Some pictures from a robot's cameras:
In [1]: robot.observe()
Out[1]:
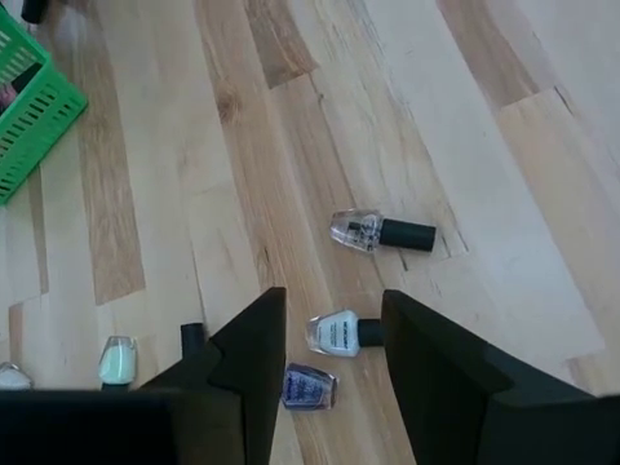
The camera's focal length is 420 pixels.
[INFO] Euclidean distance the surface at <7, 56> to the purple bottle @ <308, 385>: 0.401m.
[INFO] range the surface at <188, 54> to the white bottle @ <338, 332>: 0.261m.
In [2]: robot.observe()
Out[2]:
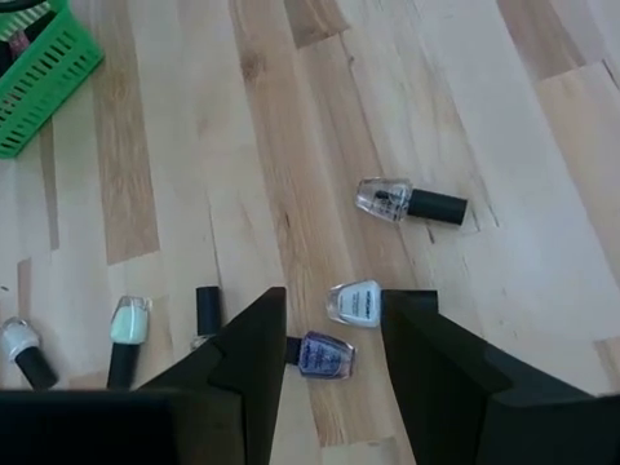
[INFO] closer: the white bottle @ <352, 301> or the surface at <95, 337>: The white bottle @ <352, 301>.
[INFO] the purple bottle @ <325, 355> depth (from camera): 0.237m.
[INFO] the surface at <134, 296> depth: 0.294m.
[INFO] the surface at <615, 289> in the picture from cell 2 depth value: 0.219m.
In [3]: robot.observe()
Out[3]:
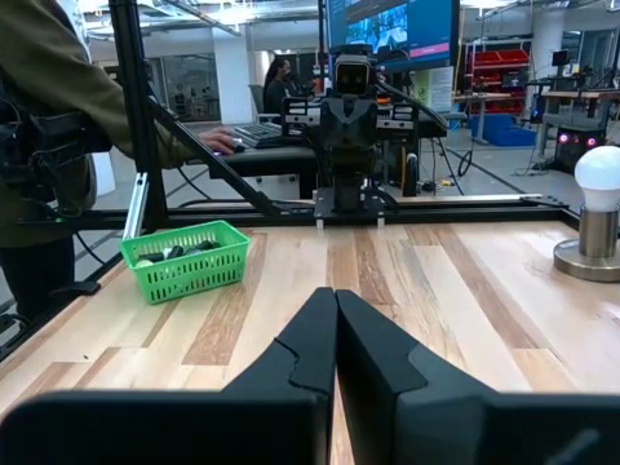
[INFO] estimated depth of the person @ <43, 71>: 0.721m.
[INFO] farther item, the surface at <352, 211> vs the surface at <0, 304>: The surface at <0, 304>.
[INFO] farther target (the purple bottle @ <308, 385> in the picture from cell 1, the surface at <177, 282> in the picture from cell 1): The surface at <177, 282> in the picture from cell 1.
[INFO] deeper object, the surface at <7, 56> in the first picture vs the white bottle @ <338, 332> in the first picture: The surface at <7, 56> in the first picture.
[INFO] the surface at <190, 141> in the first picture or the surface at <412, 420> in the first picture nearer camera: The surface at <412, 420> in the first picture.
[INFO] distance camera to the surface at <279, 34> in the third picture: 4.733m.
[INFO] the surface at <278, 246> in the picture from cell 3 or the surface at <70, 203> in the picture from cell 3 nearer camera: The surface at <278, 246> in the picture from cell 3.
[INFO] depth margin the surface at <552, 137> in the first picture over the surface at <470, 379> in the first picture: 0.189m.
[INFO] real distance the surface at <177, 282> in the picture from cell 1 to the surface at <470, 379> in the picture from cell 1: 0.265m.
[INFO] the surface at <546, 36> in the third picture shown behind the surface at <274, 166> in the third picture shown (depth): 3.617m.
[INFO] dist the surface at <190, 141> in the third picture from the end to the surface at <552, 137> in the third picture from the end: 0.249m.
